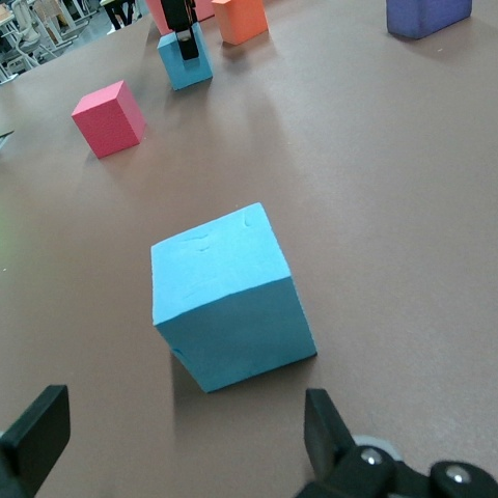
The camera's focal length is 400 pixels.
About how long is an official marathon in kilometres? About 42 kilometres
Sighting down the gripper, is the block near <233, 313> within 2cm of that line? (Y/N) N
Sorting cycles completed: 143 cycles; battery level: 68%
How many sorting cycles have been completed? 143 cycles
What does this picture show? Blue, pink, orange and purple blocks are spread over a smooth brownish-grey surface, with black gripper fingers at the bottom edge.
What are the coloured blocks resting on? The blocks are on a smooth, brownish-grey surface.
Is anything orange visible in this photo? Yes, there is.
